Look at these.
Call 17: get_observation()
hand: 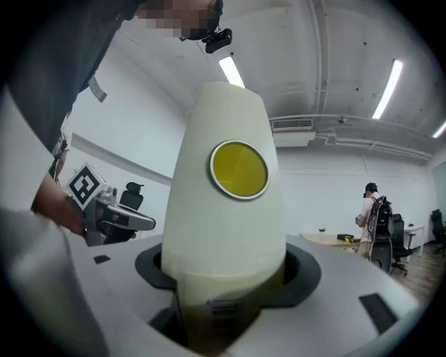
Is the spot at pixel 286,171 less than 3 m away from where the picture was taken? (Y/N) Y
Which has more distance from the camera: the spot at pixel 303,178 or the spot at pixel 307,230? The spot at pixel 303,178
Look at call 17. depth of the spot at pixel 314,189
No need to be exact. 2.1 m
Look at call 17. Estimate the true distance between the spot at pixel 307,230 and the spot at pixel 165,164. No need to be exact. 3.4 m
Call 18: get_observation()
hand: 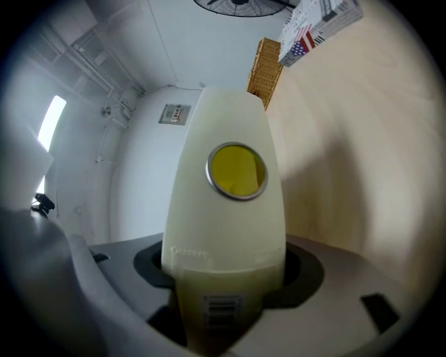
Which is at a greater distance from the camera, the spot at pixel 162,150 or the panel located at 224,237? The spot at pixel 162,150
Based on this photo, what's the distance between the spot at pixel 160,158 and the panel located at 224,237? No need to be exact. 2.0 m
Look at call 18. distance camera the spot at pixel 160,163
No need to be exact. 1.7 m
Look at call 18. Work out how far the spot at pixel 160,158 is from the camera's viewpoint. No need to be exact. 1.7 m
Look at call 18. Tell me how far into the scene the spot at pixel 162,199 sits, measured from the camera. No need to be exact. 1.6 m
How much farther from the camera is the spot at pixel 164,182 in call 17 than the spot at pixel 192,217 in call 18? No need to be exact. 2.0 m
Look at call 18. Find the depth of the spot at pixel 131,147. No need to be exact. 1.6 m
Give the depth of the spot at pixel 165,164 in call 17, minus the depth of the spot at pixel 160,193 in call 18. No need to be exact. 0.3 m
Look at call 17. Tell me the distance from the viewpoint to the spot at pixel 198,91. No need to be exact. 1.9 m
